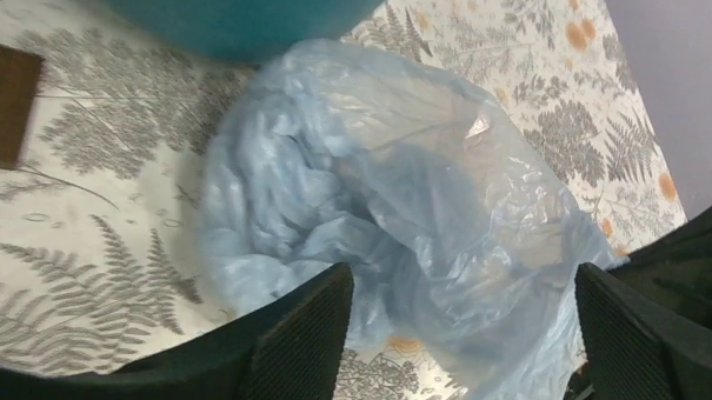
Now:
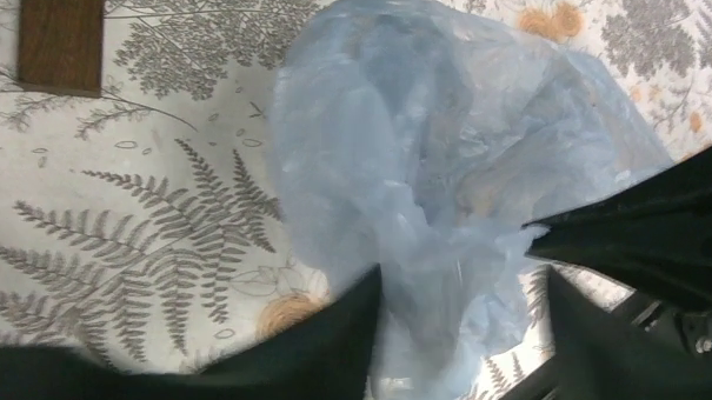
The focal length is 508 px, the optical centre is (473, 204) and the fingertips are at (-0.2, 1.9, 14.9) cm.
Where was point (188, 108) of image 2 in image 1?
[110, 186]
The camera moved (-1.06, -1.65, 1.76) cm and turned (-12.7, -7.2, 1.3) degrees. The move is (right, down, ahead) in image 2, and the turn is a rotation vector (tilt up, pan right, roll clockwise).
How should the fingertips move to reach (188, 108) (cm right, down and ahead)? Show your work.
Match in image 1: (110, 186)
Lens distortion: small
With the camera's turn undone = (110, 186) rotated by (12.7, 7.2, -1.3) degrees = (189, 84)
Shift in y = 84 − 108 = -24 px
Pixels from centre = 84 − 204 = -120 px
Depth = (focal length × move down − pixels from centre × move ahead) / shift = (508 × (-1.65) − (-120) × 1.76) / (-24) = (-838.2 − (-211.2)) / (-24) = -627 / (-24) = 26.1 cm
Right of the camera ≈ -14.8 cm
Down from the camera ≈ -5.0 cm
Offset = (right, down, depth) − fingertips = (-14.8, -5.0, 26.1) − (-0.2, 1.9, 14.9) = (-14.6, -6.9, 11.2) cm
If I closed now, would that point be between the fingertips? no
